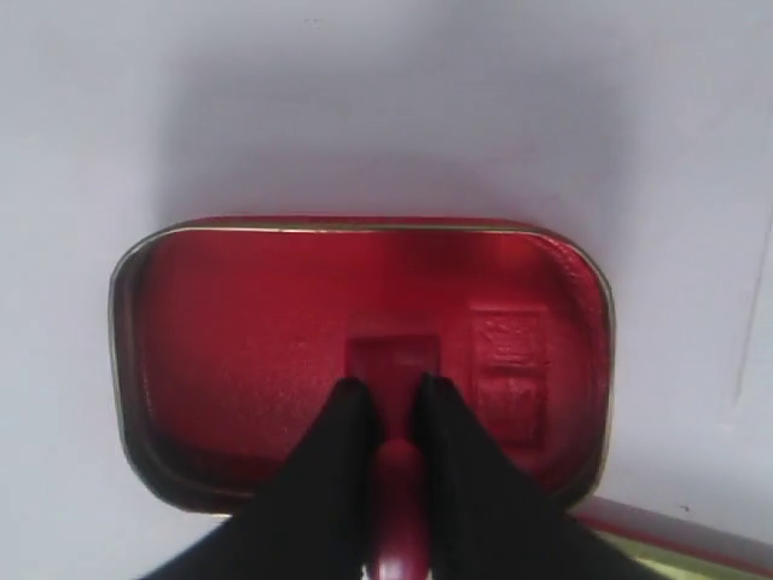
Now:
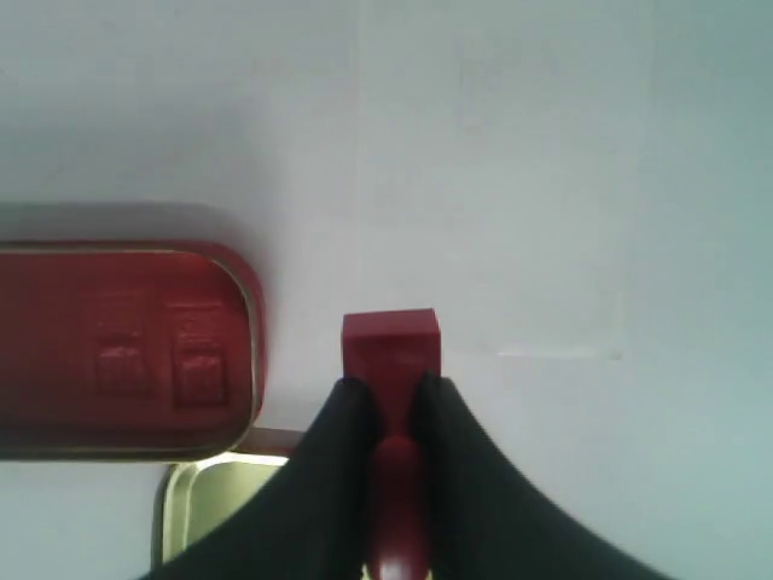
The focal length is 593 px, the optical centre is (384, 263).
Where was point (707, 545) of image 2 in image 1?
out of view
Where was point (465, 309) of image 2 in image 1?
out of view
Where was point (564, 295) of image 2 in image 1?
out of view
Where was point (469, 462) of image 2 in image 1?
on the gripper
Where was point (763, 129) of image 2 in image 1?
out of view
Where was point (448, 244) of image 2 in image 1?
out of view
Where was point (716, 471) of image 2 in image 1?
out of view
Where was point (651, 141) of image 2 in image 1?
out of view
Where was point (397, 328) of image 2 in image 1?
moved
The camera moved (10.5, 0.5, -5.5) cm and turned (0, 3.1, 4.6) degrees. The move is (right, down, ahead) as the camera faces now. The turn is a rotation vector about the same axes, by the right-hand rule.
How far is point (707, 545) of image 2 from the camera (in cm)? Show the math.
Same point in image 1: out of view, so can't triangulate
Estimated depth ≈ 24.8 cm
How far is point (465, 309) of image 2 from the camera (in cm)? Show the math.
Same point in image 1: out of view, so can't triangulate
Estimated depth ≈ 23.2 cm
